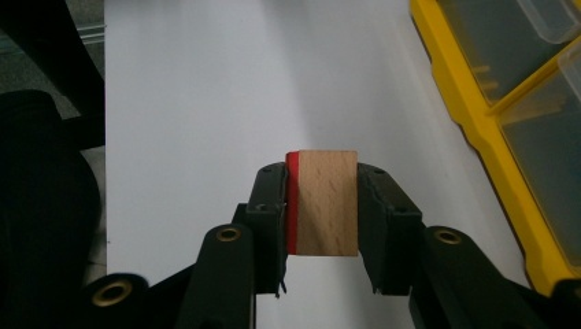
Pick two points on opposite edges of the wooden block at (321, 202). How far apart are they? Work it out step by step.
True size ≈ 2.8 cm
Opposite edges: (321, 151), (322, 255)
Size in pixels = √((322 − 321)² + (255 − 151)²) = 104 px
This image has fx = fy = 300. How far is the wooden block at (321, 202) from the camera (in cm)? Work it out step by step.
Distance from the camera = focal length × true size ÷ size in pixels = 300 × 2.8 ÷ 104 = 8.1 cm
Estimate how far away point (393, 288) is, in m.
0.072
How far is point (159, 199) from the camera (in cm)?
22.5
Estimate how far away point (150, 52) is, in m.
0.270
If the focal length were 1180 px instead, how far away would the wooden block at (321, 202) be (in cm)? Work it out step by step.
Distance from the camera = focal length × true size ÷ size in pixels = 1180 × 2.8 ÷ 104 = 31.8 cm
